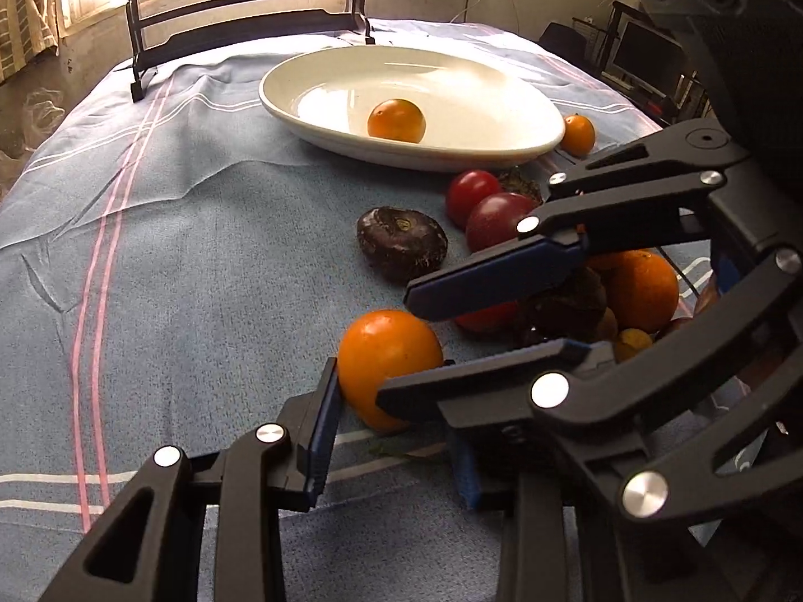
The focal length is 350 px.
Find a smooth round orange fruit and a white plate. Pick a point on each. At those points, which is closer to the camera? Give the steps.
Smooth round orange fruit: at (388, 343), depth: about 10.1 cm
White plate: at (487, 118), depth: about 27.8 cm
Comparison: 10.1 < 27.8
Closer: smooth round orange fruit
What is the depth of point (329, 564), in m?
0.078
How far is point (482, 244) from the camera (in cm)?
14.8
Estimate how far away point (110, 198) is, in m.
0.179
